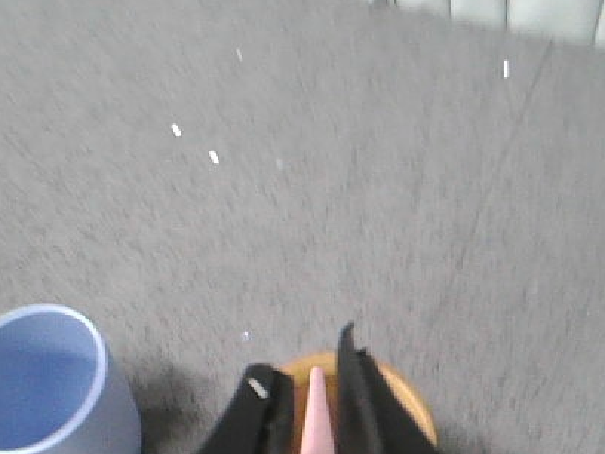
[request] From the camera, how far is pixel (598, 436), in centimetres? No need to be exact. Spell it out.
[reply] forty-two centimetres
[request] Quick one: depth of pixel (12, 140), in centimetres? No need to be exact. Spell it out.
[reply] sixty-one centimetres
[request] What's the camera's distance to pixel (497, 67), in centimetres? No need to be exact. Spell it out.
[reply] sixty centimetres
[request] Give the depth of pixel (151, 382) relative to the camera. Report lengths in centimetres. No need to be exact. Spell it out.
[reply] forty-seven centimetres
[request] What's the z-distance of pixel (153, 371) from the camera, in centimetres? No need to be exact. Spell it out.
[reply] forty-seven centimetres
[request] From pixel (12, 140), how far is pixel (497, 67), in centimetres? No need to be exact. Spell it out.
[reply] forty-one centimetres
